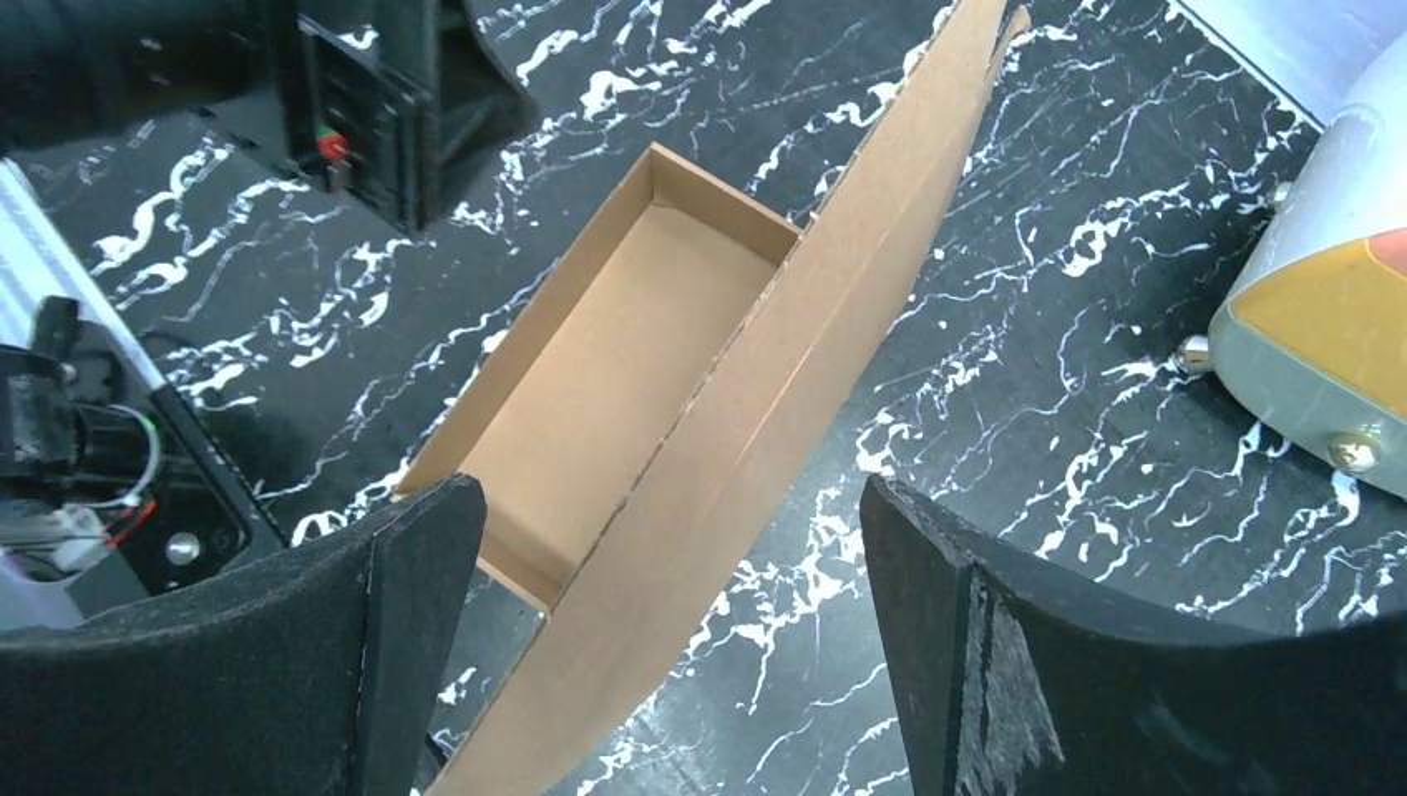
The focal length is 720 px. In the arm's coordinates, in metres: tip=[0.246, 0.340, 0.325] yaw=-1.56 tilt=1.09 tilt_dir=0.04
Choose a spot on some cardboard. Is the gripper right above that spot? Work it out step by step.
Cardboard: at (637, 422)
Spot straight below the gripper: (715, 539)
Offset right in the image ≈ -0.048 m
Offset up in the image ≈ 0.075 m
Image right, in the arm's axes = (cos(yaw), sin(yaw)) = (cos(-1.56), sin(-1.56)) = (0.011, -1.000)
Image up, in the arm's axes = (-sin(yaw), cos(yaw)) = (1.000, 0.011)
Move = offset right × image right + offset up × image up = -0.048 × (0.011, -1.000) + 0.075 × (1.000, 0.011) = (0.074, 0.049) m
New position = tip + move = (0.246, 0.340) + (0.074, 0.049) = (0.320, 0.389) m
Distance to move = √(0.074² + 0.049²) = 0.089 m
Lined up (within 0.02 m)? 0.089 ≥ 0.02, so no
